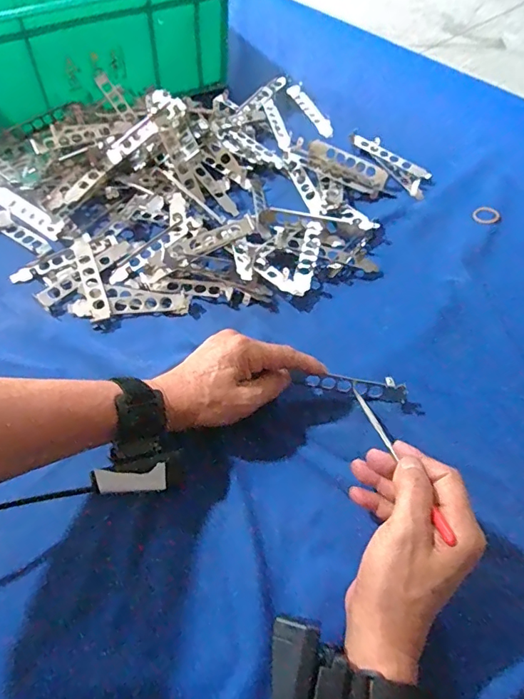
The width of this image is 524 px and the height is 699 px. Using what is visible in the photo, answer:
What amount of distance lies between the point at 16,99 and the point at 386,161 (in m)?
0.502

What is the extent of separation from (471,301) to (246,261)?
9.98 inches

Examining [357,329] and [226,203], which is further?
[226,203]

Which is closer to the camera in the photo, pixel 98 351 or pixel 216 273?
pixel 98 351

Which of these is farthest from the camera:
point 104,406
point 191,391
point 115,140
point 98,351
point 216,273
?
point 115,140

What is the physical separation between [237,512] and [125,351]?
7.82 inches

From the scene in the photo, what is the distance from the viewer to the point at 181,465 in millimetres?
388

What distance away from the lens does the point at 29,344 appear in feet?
1.522

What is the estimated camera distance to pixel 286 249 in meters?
0.537

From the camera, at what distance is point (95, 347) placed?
1.529 ft

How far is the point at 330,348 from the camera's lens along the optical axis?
480 mm

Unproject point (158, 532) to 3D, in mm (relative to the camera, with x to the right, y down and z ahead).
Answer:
(-84, 149, 366)

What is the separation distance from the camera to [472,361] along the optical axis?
48.2cm

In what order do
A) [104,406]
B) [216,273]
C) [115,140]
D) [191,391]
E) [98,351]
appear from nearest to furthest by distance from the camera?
[104,406]
[191,391]
[98,351]
[216,273]
[115,140]

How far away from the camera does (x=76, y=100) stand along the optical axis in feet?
2.173

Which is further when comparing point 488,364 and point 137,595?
point 488,364

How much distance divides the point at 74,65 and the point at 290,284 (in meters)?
0.432

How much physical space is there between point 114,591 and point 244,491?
125 millimetres

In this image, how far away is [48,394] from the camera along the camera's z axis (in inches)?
12.29

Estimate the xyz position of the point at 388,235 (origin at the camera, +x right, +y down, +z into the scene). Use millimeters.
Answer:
(151, -134, 579)

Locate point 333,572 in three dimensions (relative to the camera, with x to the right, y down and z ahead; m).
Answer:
(0.053, 0.168, 0.340)

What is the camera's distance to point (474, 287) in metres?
0.541

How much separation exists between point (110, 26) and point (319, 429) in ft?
1.911
